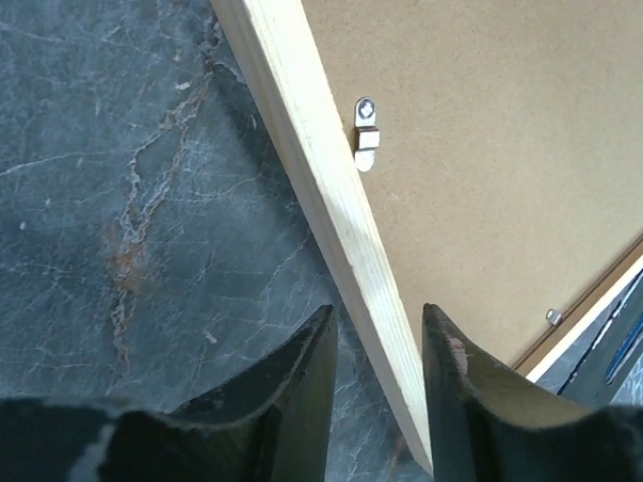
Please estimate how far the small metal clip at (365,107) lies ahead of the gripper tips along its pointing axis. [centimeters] 4.9 centimetres
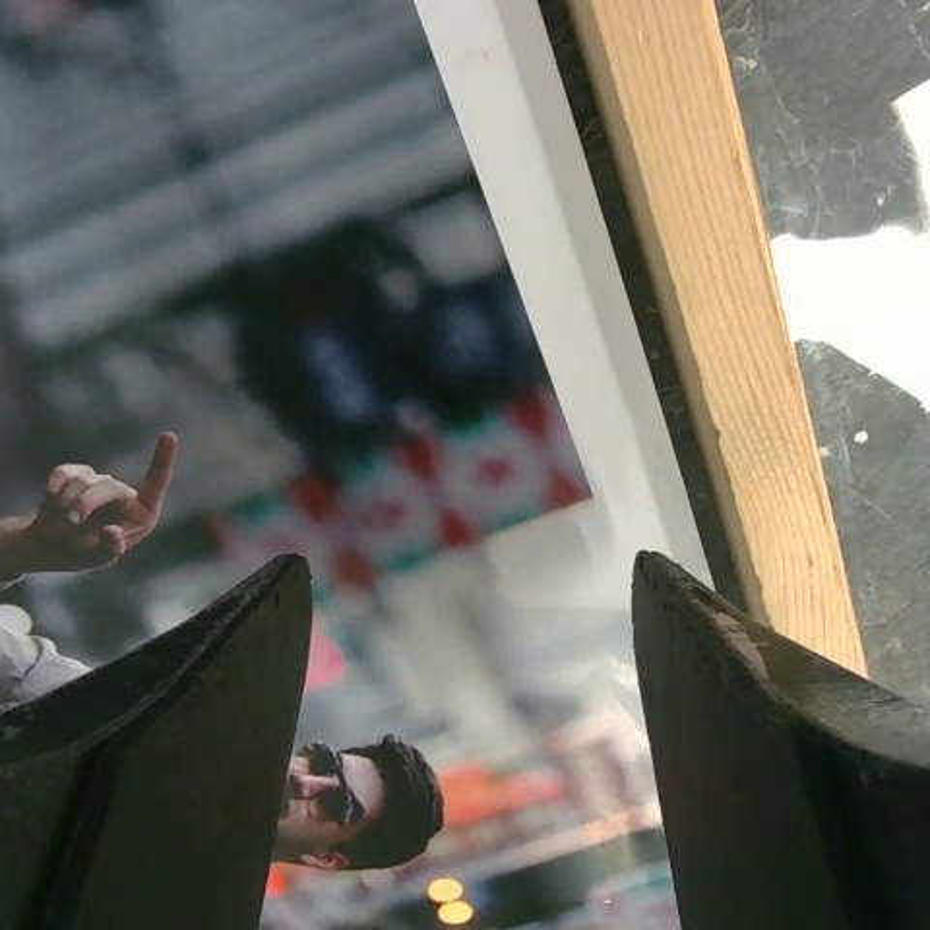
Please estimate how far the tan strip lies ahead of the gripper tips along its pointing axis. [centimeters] 3.5 centimetres
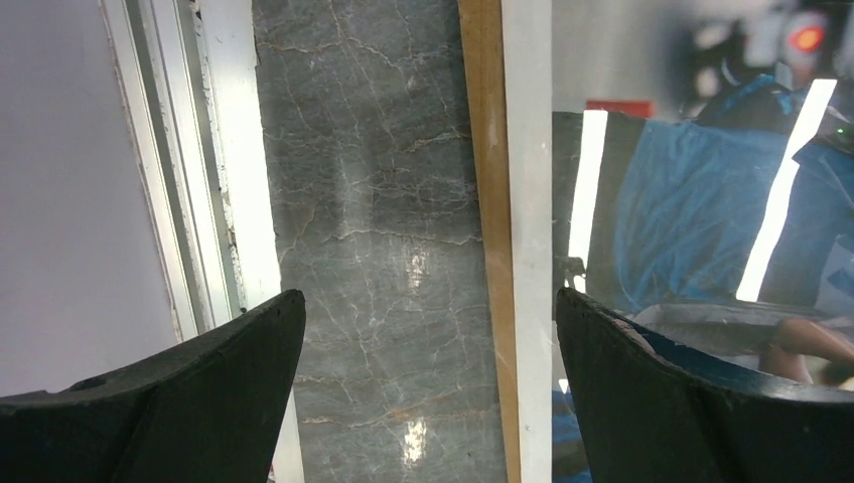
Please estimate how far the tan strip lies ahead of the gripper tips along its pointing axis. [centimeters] 4.5 centimetres
